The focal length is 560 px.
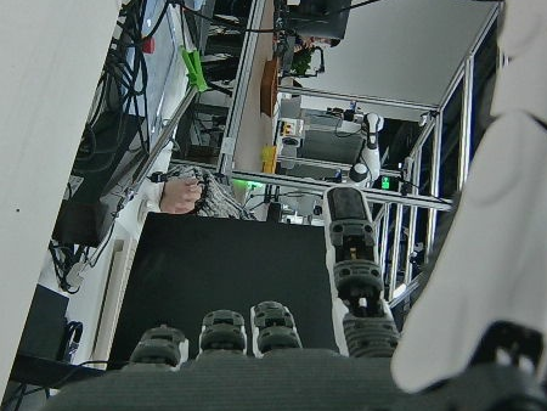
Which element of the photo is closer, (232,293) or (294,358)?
(294,358)

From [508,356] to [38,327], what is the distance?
0.673 metres

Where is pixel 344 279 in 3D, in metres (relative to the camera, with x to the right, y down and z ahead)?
(0.025, 0.026, 0.200)

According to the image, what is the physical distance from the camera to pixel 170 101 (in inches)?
46.33

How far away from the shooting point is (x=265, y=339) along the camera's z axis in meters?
0.220

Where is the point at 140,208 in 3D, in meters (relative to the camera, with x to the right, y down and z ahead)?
(-0.265, 0.006, 1.109)

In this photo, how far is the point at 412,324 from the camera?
94 mm

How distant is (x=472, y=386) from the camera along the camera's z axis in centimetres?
7.9

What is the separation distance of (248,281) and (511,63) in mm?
702

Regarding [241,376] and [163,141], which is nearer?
[241,376]

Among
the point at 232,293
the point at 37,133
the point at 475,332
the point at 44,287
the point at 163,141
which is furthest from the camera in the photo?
the point at 163,141

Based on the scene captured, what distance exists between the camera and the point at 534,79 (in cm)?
9.6

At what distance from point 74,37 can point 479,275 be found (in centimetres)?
56.3

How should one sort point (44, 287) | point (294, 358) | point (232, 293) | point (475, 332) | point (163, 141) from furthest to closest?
point (163, 141)
point (232, 293)
point (44, 287)
point (294, 358)
point (475, 332)

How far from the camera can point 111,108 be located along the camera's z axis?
0.787 meters

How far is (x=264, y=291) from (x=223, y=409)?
0.695m

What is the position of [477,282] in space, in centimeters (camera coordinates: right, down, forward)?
(3.0, 1.1, 8.6)

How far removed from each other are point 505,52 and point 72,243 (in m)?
0.710

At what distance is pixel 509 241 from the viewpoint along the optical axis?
0.280ft

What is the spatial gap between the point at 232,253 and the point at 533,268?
735mm

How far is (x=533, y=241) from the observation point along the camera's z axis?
84 millimetres

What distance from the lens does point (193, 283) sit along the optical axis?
793 mm

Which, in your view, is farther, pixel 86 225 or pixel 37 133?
pixel 86 225
